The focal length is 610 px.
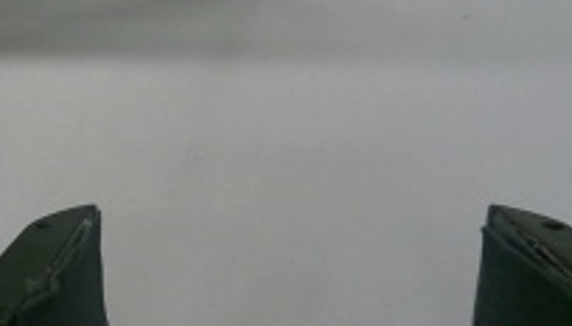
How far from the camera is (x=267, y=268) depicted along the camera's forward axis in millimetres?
141

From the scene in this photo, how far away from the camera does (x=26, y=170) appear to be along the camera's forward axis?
16.5cm

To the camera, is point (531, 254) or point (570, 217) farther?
point (570, 217)

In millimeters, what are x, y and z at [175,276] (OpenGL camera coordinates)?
(-26, -27, -141)

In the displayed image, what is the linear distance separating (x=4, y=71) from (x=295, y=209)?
0.11 m

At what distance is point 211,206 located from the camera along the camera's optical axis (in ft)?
0.50

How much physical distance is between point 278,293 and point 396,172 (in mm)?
44

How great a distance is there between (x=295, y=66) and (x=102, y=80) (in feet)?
0.20

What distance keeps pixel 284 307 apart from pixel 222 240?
0.93 inches

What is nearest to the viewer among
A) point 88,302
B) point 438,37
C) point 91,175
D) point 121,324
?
point 88,302

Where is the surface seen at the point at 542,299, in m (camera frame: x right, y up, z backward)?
(0.034, -0.018, -0.082)

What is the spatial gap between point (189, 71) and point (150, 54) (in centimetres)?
1.6

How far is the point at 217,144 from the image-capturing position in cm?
16.6

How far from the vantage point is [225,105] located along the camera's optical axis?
175mm

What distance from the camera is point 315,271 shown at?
5.50 inches

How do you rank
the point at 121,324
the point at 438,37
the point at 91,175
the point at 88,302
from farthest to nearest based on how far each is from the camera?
1. the point at 438,37
2. the point at 91,175
3. the point at 121,324
4. the point at 88,302

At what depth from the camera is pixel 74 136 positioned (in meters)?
0.17

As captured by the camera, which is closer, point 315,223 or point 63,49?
point 315,223

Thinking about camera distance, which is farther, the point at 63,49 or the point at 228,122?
the point at 63,49

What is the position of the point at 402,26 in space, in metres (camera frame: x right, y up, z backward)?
(0.034, 0.041, -0.190)

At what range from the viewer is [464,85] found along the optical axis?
0.569 ft

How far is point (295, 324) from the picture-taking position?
13.2 cm

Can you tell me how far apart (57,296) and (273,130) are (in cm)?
10.2
